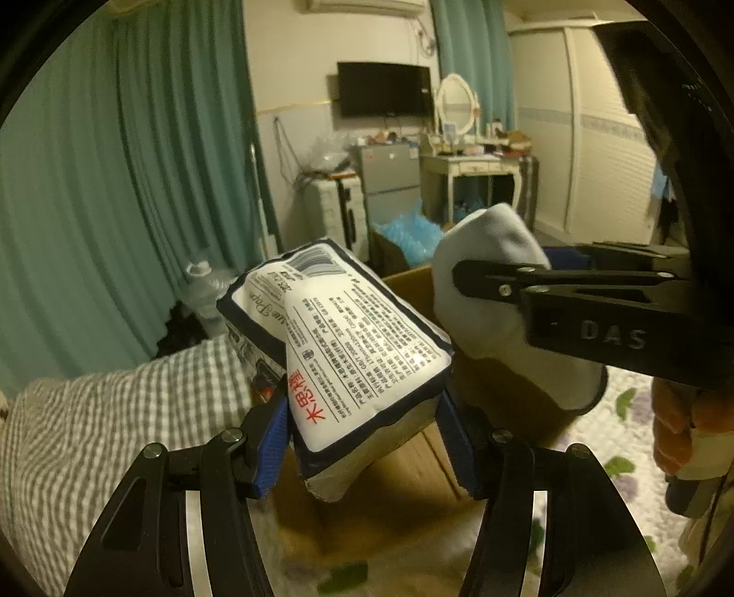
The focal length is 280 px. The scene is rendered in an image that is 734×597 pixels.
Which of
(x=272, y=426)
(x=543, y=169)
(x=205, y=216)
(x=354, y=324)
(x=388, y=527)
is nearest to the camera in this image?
(x=272, y=426)

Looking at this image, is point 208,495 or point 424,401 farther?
point 424,401

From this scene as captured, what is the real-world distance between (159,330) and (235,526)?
1.774 metres

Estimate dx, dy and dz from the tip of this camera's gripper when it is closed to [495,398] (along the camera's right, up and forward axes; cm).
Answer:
(12.9, -5.3, 11.8)

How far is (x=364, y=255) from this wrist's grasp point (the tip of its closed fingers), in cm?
166.1

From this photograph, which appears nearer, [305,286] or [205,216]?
[305,286]

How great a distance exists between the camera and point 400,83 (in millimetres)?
1502

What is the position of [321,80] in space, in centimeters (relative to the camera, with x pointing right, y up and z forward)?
(-28.6, 149.7, 139.5)

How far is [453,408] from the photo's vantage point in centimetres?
8.9

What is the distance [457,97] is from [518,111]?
72.6cm

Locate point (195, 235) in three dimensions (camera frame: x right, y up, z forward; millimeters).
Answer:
(-1166, 507, 1657)

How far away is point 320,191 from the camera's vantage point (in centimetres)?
143.6

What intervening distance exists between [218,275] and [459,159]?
161.2cm

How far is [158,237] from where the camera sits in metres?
1.468

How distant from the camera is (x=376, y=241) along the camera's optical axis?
5.386ft

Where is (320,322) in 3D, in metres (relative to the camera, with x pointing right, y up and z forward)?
(-0.018, -0.005, 0.111)

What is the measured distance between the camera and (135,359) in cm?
103.0

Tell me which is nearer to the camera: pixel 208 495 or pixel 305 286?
pixel 208 495

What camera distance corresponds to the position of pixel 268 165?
160.7 cm

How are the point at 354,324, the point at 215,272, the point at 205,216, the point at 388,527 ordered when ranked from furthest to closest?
1. the point at 205,216
2. the point at 215,272
3. the point at 388,527
4. the point at 354,324

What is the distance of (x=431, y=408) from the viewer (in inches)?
4.12

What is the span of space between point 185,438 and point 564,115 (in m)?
2.726

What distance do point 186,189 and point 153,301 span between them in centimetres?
75.9

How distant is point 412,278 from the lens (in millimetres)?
267

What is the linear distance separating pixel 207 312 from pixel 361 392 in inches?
55.82

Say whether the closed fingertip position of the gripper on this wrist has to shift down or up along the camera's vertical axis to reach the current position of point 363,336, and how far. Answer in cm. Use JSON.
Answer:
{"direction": "up", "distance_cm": 2.4}

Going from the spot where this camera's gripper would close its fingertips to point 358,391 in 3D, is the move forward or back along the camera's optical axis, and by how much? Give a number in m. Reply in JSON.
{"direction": "back", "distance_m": 0.036}
